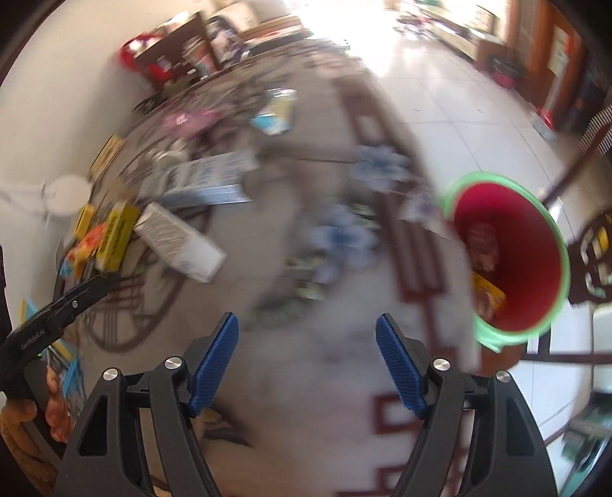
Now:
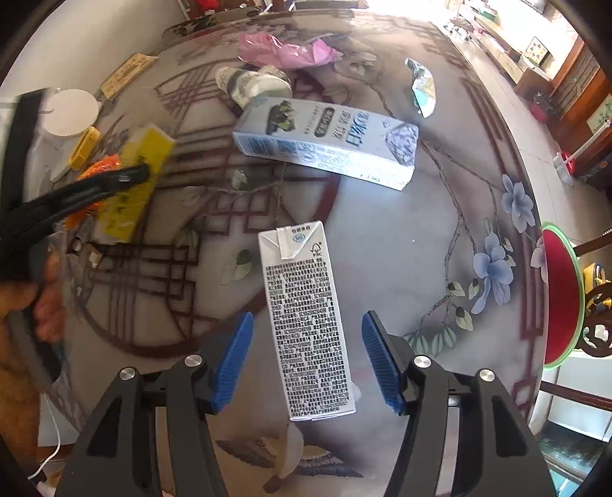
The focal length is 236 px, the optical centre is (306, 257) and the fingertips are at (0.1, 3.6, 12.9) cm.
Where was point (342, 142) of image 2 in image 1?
[196, 185]
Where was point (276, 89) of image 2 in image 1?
[173, 160]
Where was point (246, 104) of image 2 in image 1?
[159, 176]
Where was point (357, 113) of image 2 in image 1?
[209, 160]
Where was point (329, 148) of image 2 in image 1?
[191, 192]
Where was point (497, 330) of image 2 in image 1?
[358, 295]
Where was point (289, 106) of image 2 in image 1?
[177, 170]
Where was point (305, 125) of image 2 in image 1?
[181, 181]
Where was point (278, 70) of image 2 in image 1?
[182, 142]
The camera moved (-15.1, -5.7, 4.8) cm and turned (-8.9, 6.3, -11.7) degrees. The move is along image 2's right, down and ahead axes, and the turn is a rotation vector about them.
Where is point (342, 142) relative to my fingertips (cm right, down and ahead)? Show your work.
Same point in image 1: (196, 185)
Lens distortion: too large to triangulate
Estimated depth ≈ 15.7 cm
Right of the camera ≈ 2.7 cm
Down from the camera ≈ -8.4 cm
Offset = (right, down, depth) - fingertips = (2.7, -8.4, 15.7) - (0.1, 3.6, 12.9) = (2.6, -12.0, 2.8) cm
Between the fingers? no
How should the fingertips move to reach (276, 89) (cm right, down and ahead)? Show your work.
Same point in image 1: (173, 160)
Lens distortion: too large to triangulate
Estimated depth ≈ 17.5 cm
Right of the camera ≈ -2.8 cm
Down from the camera ≈ -15.5 cm
Offset = (right, down, depth) - fingertips = (-2.8, -15.5, 17.5) - (0.1, 3.6, 12.9) = (-2.9, -19.1, 4.6) cm
Between the fingers? no
